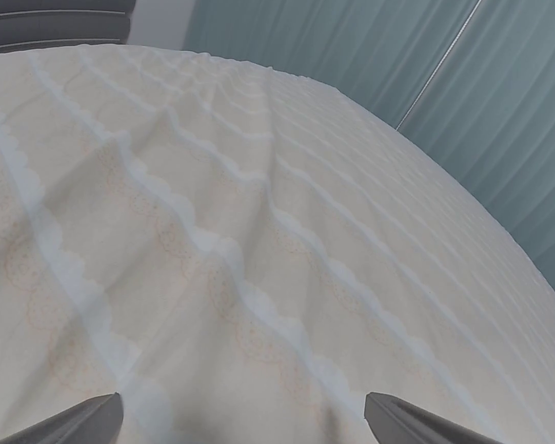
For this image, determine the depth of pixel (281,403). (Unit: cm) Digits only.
10.4
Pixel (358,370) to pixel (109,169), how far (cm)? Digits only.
20.5
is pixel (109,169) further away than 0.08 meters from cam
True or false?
true
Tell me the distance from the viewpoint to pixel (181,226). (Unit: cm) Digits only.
15.5
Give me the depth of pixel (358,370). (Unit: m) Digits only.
0.138
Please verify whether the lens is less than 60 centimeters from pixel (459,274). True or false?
true
